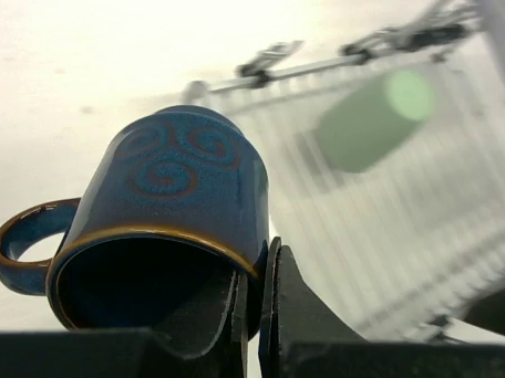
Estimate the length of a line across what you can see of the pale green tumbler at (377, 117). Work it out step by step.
Actual span: about 6.6 cm
Endpoints: (357, 90), (398, 146)
Span in the image = sqrt((398 - 357)^2 + (146 - 90)^2) = 69 px
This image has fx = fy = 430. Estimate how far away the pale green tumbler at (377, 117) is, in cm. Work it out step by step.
Distance from the camera = focal length * actual span / span in the image = 430 * 6.6 / 69 = 41.1 cm
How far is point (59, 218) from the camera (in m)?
0.168
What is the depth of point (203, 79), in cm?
47.8
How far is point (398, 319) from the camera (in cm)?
49.6
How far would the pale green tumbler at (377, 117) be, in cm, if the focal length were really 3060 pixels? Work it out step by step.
Distance from the camera = focal length * actual span / span in the image = 3060 * 6.6 / 69 = 292.7 cm
